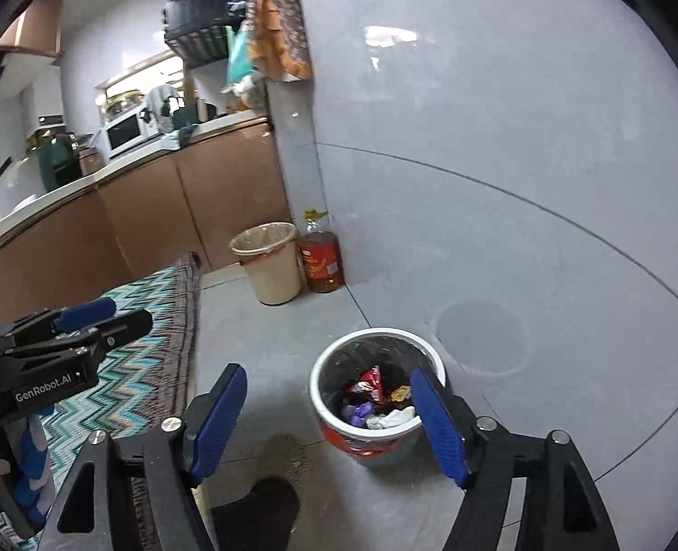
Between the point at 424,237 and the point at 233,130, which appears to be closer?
the point at 424,237

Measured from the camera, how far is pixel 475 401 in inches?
15.37

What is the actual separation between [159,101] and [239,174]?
73.1 cm

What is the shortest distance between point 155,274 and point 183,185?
0.785 meters

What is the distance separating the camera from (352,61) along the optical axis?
464 millimetres

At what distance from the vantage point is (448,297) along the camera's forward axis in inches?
16.64

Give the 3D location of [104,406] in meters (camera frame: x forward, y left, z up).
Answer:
(0.223, 0.290, -0.156)

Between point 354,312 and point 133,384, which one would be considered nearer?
point 133,384

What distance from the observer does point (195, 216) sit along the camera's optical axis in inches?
46.03

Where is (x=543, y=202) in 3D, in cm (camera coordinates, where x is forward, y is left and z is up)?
(19.9, -18.8, 7.0)

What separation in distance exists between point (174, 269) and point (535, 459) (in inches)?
23.21

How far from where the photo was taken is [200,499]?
160mm

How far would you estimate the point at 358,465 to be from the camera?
0.551 meters

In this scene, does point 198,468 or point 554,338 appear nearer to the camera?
point 198,468

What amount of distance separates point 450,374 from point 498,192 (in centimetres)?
34.5

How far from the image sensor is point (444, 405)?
83 millimetres

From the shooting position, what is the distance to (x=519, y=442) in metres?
0.061
